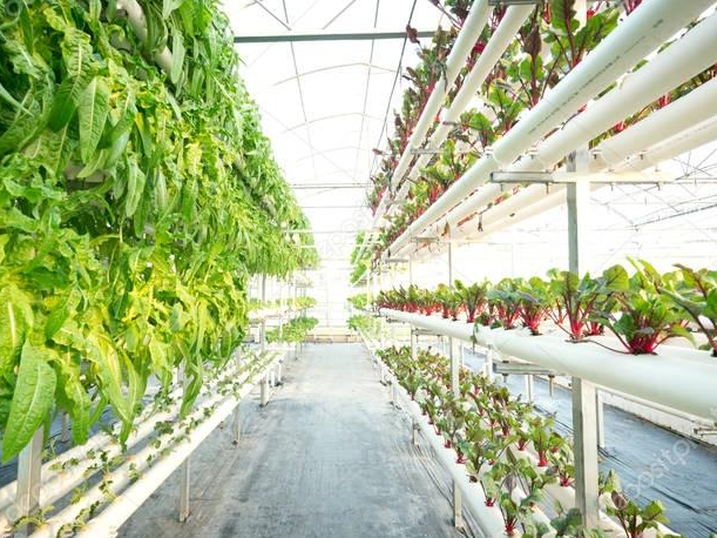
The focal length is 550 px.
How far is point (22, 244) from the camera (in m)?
0.79
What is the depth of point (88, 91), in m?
0.79
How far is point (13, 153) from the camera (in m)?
0.75
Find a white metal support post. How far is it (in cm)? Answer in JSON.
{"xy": [579, 384], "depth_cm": 128.1}
